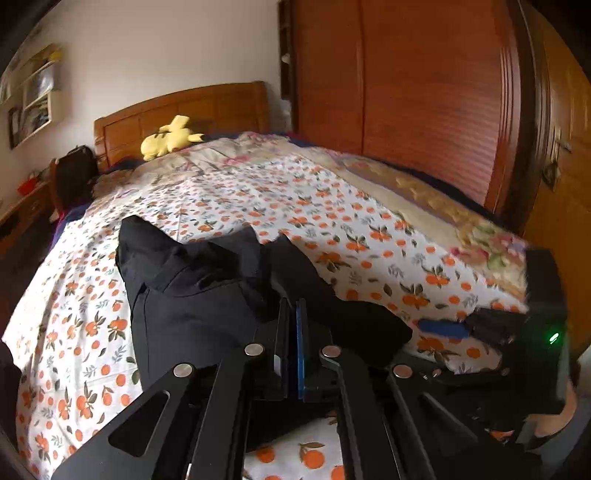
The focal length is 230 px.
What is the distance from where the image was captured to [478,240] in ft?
1.274

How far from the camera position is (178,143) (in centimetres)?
131.9

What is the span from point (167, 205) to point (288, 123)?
1626 millimetres

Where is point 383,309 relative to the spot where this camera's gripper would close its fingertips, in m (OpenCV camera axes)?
(0.107, 0.037, 0.117)

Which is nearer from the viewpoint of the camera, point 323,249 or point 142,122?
point 323,249

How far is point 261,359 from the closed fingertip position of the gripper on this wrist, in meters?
0.059

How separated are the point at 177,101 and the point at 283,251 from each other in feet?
5.747

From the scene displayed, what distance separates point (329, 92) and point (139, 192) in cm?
117.6

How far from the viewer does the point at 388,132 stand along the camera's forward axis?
0.833 meters

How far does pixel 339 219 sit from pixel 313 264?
209 mm

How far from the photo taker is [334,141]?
122.8 centimetres

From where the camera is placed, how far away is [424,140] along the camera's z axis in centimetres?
68.9

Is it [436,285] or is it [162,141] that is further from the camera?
[162,141]

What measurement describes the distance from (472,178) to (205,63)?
2.014 metres

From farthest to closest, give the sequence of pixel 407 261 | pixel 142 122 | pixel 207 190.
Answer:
1. pixel 142 122
2. pixel 207 190
3. pixel 407 261

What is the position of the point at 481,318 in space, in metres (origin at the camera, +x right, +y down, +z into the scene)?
(0.188, 0.070, 0.161)

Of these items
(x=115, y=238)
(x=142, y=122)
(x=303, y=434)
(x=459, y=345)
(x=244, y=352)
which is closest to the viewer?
(x=244, y=352)

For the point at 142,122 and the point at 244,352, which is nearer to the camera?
the point at 244,352

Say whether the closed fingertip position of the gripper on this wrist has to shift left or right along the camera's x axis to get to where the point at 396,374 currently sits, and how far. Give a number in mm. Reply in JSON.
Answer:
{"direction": "right", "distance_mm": 35}

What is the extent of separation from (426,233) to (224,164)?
1022 mm

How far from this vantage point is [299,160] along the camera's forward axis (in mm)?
900

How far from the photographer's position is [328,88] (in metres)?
1.087

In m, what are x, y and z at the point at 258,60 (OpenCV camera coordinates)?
(-0.317, -1.661, 1.474)

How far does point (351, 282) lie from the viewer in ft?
1.241

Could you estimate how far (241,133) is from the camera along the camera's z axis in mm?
1539

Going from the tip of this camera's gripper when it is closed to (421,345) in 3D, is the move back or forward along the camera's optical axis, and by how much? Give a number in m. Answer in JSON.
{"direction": "forward", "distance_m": 0.108}

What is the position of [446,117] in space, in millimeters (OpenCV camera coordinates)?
(530, -458, 560)
